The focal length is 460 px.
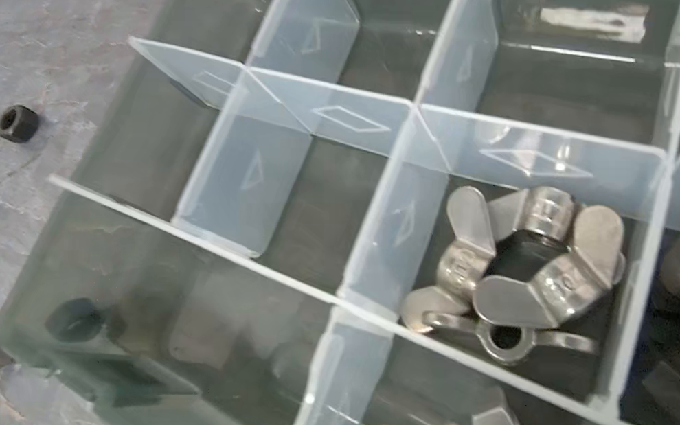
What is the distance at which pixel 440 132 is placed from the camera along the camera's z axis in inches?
6.03

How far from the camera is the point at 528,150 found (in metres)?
0.14

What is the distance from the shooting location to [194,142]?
0.26 metres

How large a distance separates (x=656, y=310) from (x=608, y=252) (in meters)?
0.02

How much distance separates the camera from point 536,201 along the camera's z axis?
0.521 ft

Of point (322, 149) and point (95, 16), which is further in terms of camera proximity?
point (95, 16)

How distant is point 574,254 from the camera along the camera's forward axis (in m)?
0.14

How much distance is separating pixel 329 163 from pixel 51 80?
0.24 metres

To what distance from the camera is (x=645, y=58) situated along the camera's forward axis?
0.17 metres

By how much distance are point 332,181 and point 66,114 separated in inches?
8.28

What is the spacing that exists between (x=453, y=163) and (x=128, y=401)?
5.73 inches

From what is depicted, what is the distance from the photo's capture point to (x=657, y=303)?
139 mm

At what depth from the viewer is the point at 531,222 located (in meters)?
0.16

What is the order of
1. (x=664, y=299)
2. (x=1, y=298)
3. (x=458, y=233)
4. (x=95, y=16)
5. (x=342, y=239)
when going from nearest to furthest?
(x=664, y=299)
(x=458, y=233)
(x=342, y=239)
(x=1, y=298)
(x=95, y=16)

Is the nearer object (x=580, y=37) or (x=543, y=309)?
(x=543, y=309)

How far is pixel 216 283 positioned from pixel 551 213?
0.499 feet

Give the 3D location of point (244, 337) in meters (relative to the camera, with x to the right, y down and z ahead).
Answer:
(-0.041, 0.051, 0.212)

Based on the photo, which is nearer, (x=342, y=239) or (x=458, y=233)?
(x=458, y=233)

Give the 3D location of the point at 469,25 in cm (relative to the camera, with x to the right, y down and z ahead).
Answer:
(4.8, -6.4, 16.3)

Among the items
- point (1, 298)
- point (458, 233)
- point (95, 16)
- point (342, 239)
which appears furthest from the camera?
point (95, 16)

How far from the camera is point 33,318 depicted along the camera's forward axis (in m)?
0.21

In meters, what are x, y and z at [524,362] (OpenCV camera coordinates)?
(0.061, 0.046, 0.148)

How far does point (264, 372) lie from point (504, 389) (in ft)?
0.33
